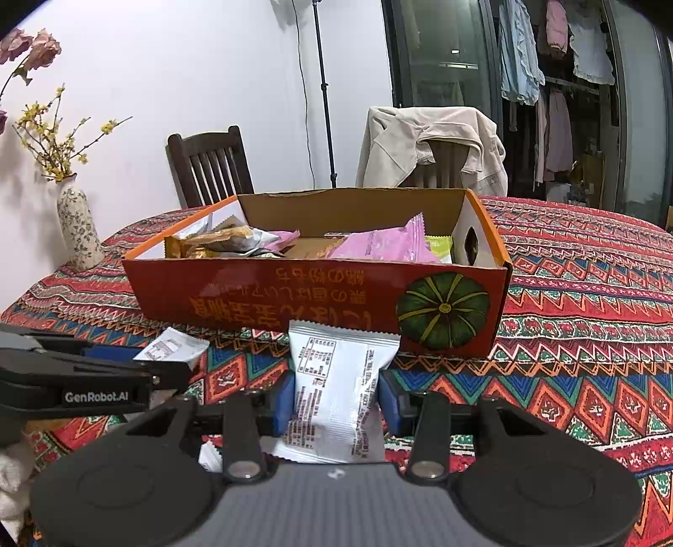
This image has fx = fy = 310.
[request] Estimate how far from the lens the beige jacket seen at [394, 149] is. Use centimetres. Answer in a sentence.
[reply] The beige jacket seen at [394, 149] lies at roughly 104.9 centimetres from the camera.
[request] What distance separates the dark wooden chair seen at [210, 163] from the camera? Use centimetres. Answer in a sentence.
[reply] The distance from the camera to the dark wooden chair seen at [210, 163] is 96.7 centimetres.
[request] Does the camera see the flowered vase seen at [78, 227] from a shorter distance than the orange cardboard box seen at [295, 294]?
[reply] no
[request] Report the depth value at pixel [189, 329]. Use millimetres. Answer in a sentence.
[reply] Relative to the camera, pixel [189, 329] sits at a depth of 265 millimetres.
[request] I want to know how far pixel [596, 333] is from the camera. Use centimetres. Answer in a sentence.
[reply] From the viewpoint of this photo, pixel [596, 333] is 20.0 centimetres away.
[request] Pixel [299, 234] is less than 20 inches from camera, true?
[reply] yes
